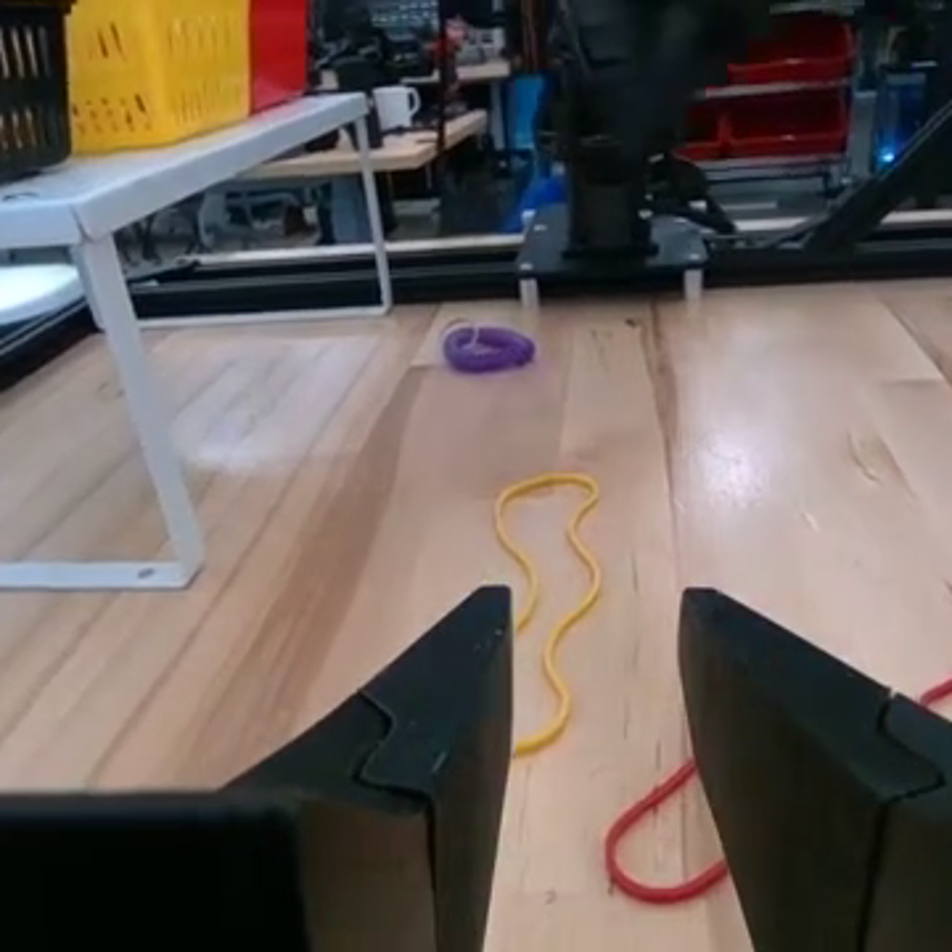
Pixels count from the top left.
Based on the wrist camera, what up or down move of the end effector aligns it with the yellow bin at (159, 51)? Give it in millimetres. up: 101 mm
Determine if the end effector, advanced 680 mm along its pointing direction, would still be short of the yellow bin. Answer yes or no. no
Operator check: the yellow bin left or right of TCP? left
